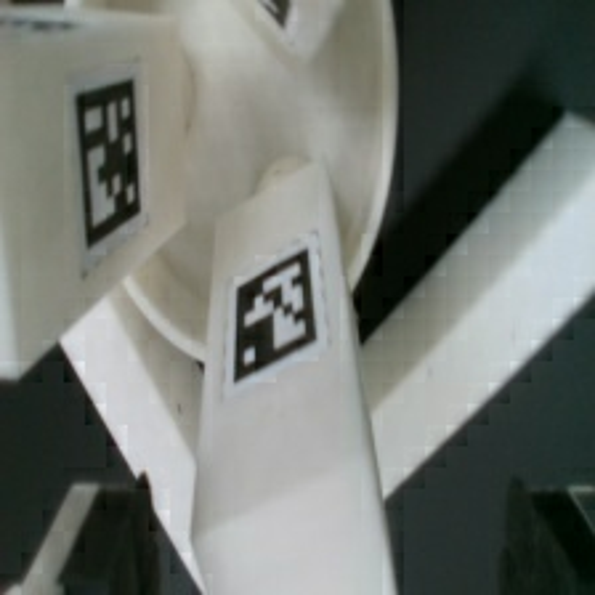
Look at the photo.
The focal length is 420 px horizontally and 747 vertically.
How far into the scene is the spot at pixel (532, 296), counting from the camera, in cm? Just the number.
14.0
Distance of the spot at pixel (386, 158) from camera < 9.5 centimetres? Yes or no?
no
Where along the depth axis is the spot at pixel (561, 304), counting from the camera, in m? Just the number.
0.140
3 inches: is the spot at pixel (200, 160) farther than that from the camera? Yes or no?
yes
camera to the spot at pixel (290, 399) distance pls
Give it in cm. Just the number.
8.8
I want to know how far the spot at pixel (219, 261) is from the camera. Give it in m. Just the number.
0.121
